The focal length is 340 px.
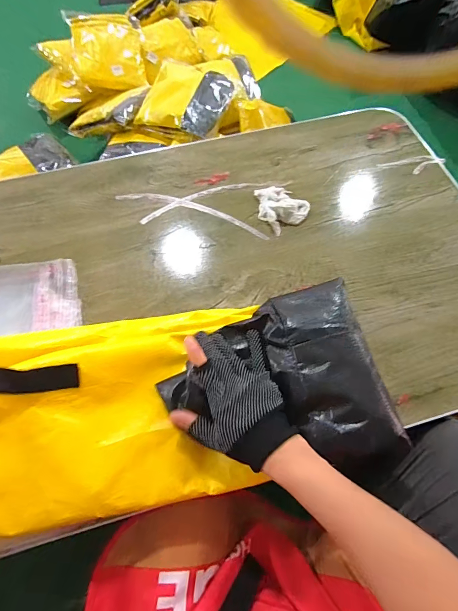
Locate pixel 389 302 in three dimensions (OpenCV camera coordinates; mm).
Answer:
(246, -5, 516)

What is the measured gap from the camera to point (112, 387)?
416mm

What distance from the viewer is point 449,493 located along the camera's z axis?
0.38 m

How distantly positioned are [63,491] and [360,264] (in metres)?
0.51

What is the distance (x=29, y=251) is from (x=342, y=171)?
0.57 m

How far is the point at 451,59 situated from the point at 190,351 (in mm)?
1819

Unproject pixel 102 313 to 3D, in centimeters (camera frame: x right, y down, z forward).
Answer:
(-19.0, 1.2, 50.7)

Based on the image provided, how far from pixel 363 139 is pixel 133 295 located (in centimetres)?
55.0

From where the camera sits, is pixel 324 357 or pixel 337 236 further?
pixel 337 236

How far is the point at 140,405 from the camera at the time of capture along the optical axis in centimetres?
41.8

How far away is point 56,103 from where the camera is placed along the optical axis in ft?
4.29

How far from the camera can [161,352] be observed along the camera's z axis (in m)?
0.44

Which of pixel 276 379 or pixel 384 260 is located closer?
pixel 276 379

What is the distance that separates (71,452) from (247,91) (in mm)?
1136

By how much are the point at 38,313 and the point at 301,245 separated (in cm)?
42.3

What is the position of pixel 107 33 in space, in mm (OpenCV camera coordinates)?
(-444, -994, 1231)

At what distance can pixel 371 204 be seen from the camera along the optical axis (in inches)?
23.63

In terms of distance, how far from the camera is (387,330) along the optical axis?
19.41 inches

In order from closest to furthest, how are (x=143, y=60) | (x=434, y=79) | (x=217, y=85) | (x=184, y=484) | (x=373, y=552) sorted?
(x=373, y=552), (x=184, y=484), (x=217, y=85), (x=143, y=60), (x=434, y=79)

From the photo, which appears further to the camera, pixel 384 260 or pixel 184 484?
pixel 384 260

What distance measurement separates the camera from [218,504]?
0.45m

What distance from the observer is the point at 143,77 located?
1320mm

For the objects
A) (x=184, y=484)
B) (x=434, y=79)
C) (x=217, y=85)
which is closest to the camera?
(x=184, y=484)
